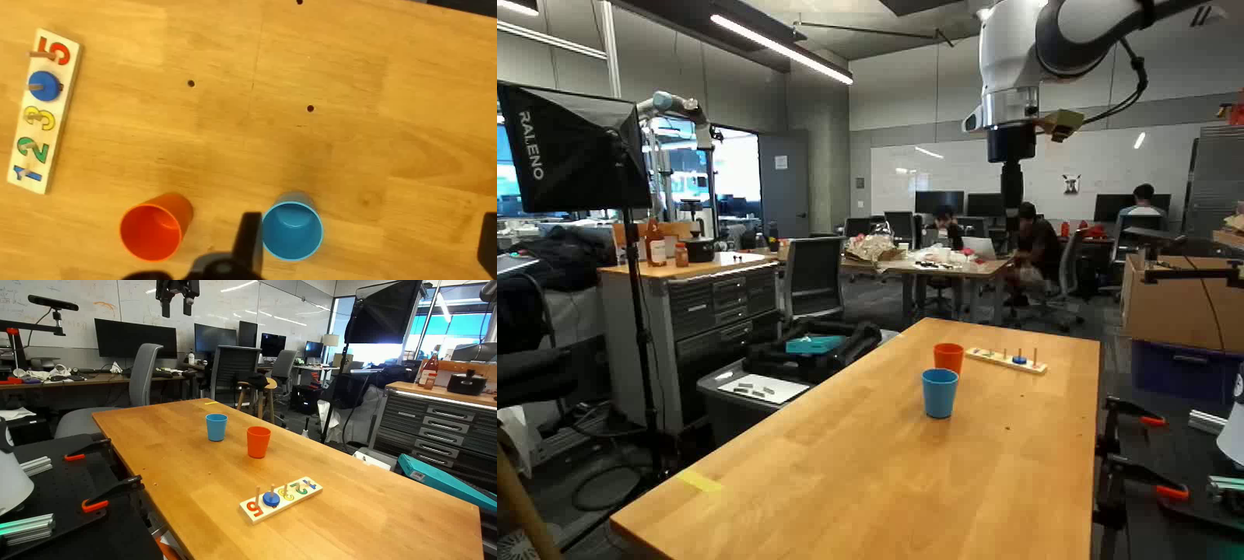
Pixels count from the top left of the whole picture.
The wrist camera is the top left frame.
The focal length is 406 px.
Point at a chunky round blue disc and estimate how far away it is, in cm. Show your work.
Position in the image: (48, 90)
Opposite edges: (44, 71), (44, 100)
Apparent span = 100 - 71 = 29 px
True span ~ 3.8 cm
Distance = focal length * true span / apparent span = 406 * 3.8 / 29 = 53.2 cm
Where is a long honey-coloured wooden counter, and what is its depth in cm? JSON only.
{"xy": [444, 102], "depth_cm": 52.4}
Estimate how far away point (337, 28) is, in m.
0.509
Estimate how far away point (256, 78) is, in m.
0.530
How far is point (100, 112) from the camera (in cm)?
55.2
